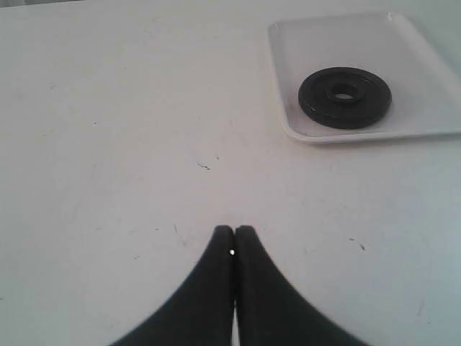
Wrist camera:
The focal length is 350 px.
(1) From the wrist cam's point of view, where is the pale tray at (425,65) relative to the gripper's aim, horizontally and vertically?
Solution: That's 22.7 centimetres right and 2.5 centimetres up.
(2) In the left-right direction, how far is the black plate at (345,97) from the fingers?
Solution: 12.1 centimetres right, more or less.
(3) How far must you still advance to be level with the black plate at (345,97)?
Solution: About 27.3 centimetres, forward only.
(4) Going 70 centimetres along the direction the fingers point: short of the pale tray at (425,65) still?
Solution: No
